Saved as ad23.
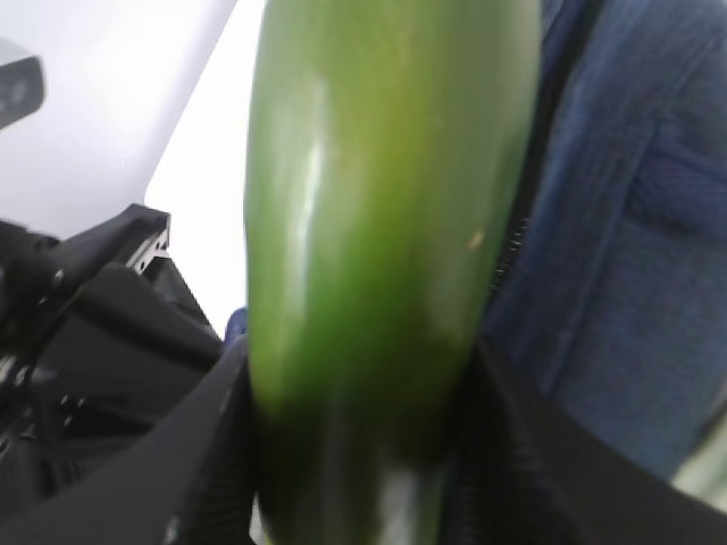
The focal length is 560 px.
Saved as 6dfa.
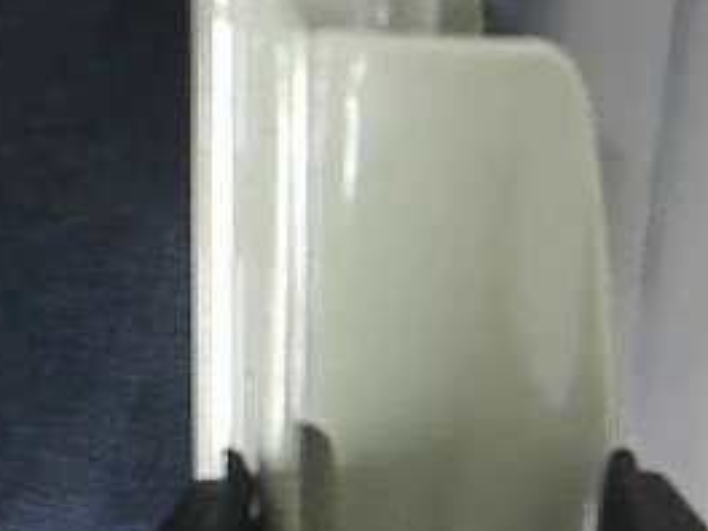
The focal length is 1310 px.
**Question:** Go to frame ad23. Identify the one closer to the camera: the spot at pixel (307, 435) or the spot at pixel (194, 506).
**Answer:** The spot at pixel (194, 506)

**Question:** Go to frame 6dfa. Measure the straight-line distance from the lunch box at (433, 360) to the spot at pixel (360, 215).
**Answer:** About 1.3 cm

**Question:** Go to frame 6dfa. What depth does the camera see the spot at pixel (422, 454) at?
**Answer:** About 10.5 cm

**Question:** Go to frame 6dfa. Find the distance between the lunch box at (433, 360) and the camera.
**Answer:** About 10.2 cm

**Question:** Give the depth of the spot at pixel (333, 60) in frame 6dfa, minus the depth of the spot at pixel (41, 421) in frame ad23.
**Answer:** -7.7 cm

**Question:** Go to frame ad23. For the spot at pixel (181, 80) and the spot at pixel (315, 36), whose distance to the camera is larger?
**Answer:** The spot at pixel (181, 80)

